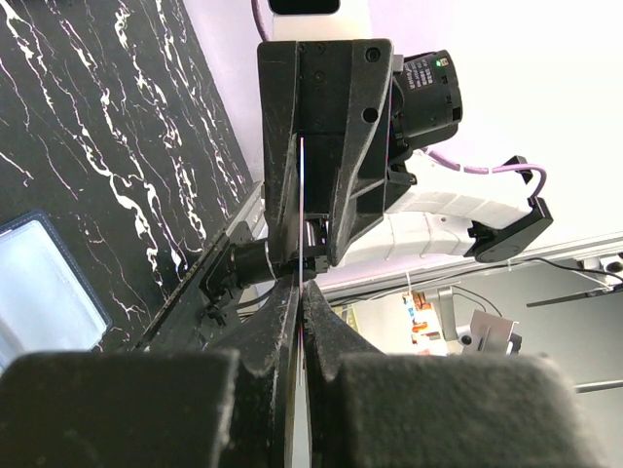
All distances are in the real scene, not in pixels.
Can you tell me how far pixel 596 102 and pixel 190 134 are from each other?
697 millimetres

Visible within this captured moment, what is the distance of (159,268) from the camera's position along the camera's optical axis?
390mm

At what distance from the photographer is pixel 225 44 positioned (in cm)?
67.7

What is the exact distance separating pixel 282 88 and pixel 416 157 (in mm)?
223

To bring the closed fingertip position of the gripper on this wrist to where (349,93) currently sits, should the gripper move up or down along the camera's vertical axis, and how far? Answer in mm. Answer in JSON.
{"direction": "up", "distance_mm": 94}

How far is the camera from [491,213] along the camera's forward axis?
0.437 m

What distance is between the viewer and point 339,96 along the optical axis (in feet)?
0.689

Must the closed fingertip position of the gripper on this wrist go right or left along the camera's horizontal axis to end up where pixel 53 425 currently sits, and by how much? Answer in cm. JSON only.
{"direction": "left", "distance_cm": 1.8}

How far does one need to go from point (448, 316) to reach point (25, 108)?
85.6 cm

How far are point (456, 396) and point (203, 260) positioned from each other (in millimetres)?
473

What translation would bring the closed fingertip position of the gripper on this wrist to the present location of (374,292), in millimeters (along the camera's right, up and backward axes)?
(157, -104, -704)

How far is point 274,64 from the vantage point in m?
0.203

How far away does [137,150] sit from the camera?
0.403 m

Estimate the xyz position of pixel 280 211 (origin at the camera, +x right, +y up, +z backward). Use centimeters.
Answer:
(-1.1, 1.2, -18.2)

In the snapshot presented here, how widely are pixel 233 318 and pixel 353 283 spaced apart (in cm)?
39.4

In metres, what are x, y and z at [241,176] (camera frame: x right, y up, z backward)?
(-0.113, 0.108, -0.690)

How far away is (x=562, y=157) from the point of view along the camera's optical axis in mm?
714

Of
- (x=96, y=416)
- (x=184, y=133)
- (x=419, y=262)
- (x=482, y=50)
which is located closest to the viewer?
(x=96, y=416)

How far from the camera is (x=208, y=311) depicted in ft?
1.523

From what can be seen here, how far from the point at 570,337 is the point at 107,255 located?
197.2 centimetres

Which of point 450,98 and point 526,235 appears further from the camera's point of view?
point 526,235

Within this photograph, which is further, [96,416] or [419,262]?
[419,262]

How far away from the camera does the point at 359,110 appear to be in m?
0.197

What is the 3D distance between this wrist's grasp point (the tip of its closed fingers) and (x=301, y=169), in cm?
7.9

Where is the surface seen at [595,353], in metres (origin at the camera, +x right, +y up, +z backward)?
(1.326, -0.531, -1.720)

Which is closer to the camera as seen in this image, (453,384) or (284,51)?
(453,384)

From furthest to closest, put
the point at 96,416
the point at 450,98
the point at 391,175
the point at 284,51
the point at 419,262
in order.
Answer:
1. the point at 419,262
2. the point at 391,175
3. the point at 450,98
4. the point at 284,51
5. the point at 96,416
